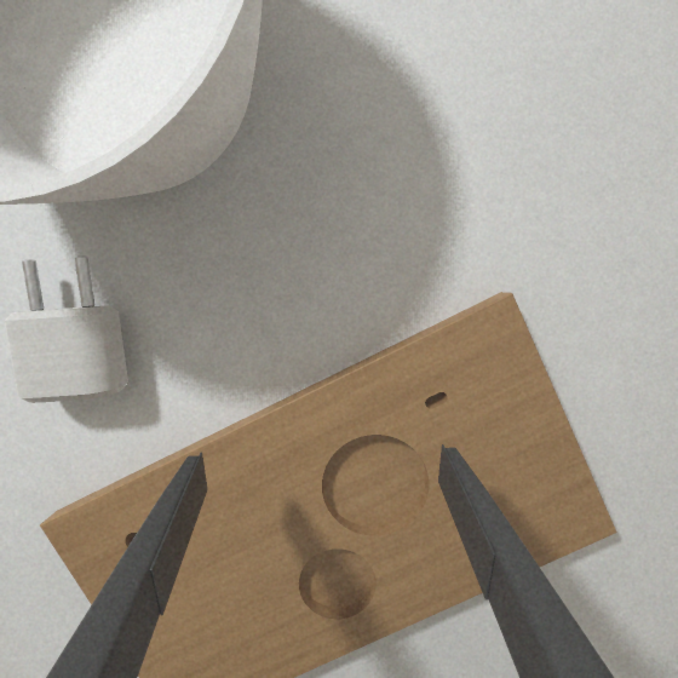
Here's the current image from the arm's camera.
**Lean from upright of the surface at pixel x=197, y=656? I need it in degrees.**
About 90 degrees

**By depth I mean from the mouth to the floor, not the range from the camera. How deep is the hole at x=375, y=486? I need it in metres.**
About 0.006 meters

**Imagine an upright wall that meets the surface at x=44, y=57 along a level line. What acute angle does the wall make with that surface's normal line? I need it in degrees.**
About 0 degrees

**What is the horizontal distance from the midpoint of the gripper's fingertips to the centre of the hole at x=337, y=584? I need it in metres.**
About 0.066 meters

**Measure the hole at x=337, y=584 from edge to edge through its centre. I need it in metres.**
About 0.032 meters

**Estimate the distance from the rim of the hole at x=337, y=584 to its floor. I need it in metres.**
About 0.006 meters

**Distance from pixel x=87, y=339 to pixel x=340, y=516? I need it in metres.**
About 0.118 meters

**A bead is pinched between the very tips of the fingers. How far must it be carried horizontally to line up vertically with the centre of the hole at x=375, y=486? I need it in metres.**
About 0.030 meters

